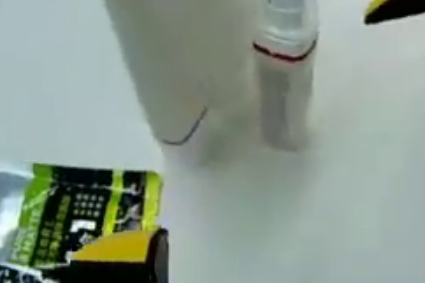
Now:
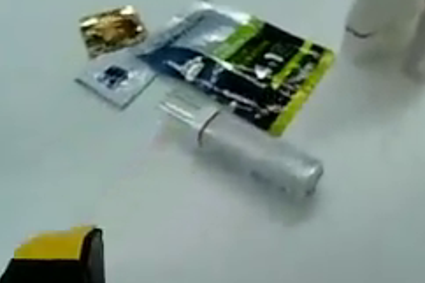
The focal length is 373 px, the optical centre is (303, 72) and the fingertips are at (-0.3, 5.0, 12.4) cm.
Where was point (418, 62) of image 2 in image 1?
[284, 130]
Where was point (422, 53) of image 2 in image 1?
[284, 118]
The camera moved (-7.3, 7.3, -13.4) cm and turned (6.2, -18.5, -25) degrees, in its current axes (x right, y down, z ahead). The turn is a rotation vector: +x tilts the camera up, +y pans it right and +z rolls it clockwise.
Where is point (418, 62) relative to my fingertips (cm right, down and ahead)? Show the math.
Same point in image 1: (284, 130)
Lens distortion: small
With the camera's turn undone = (284, 130) rotated by (-6.2, 18.5, 25) degrees = (371, 186)
Disparity in y = 186 - 62 = 124 px
Pixels from centre = 186 - 72 = 114 px
Depth = (focal length * move down - pixels from centre * move ahead) / disparity = (373 * 7.3 - 114 * (-13.4)) / 124 = (2722.9 - (-1527.6)) / 124 = 4250.5 / 124 = 34.3 cm
Right of the camera ~ 11.0 cm
Down from the camera ~ -1.0 cm
Offset = (right, down, depth) - fingertips = (11.0, -1.0, 34.3) - (-0.3, 5.0, 12.4) = (11.3, -6.0, 21.9) cm
Would the fingertips close on that exact spot? no
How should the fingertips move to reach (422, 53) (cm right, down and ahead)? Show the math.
Same point in image 1: (284, 118)
Lens distortion: small
With the camera's turn undone = (284, 118) rotated by (-6.2, 18.5, 25) degrees = (376, 174)
Disparity in y = 174 - 53 = 121 px
Pixels from centre = 174 - 72 = 102 px
Depth = (focal length * move down - pixels from centre * move ahead) / disparity = (373 * 7.3 - 102 * (-13.4)) / 121 = (2722.9 - (-1366.8)) / 121 = 4089.7 / 121 = 33.8 cm
Right of the camera ~ 11.2 cm
Down from the camera ~ -1.8 cm
Offset = (right, down, depth) - fingertips = (11.2, -1.8, 33.8) - (-0.3, 5.0, 12.4) = (11.5, -6.8, 21.4) cm
Would the fingertips close on that exact spot? no
